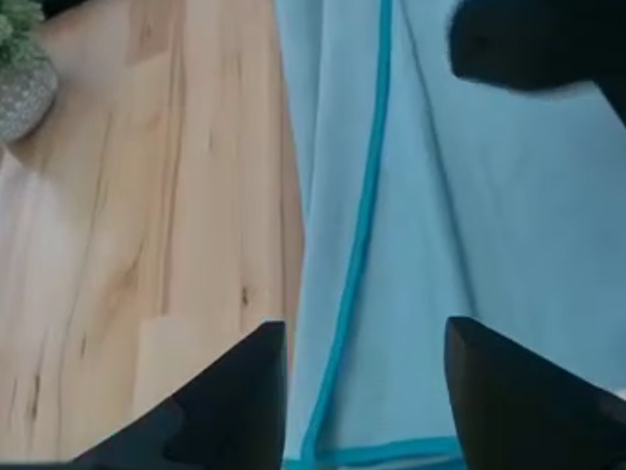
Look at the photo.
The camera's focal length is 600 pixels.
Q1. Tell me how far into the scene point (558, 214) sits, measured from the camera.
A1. Approximately 0.270 metres

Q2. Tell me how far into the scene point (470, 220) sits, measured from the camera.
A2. Approximately 0.288 metres

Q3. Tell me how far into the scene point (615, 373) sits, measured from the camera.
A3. Approximately 0.235 metres

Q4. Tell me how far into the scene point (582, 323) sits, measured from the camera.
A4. Approximately 0.247 metres

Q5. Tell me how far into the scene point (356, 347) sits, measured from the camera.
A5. Approximately 0.288 metres

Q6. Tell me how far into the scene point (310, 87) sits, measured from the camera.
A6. Approximately 0.371 metres

